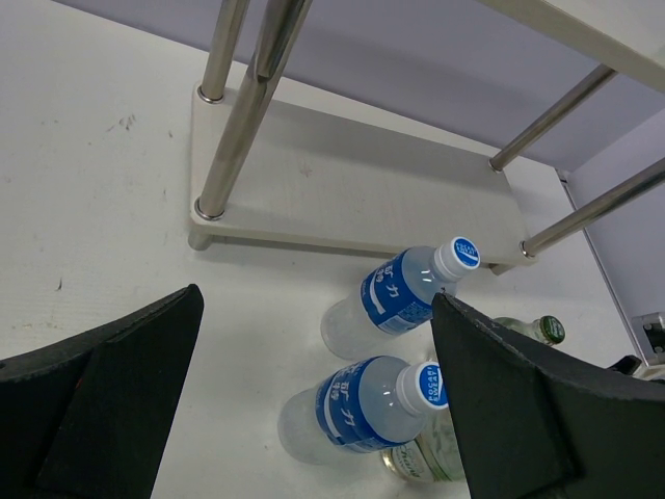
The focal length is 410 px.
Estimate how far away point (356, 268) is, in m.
0.529
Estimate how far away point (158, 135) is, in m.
0.489
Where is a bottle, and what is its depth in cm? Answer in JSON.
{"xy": [391, 304], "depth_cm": 36.2}
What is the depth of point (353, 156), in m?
0.531
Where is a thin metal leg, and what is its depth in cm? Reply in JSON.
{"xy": [601, 75], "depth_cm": 49.9}
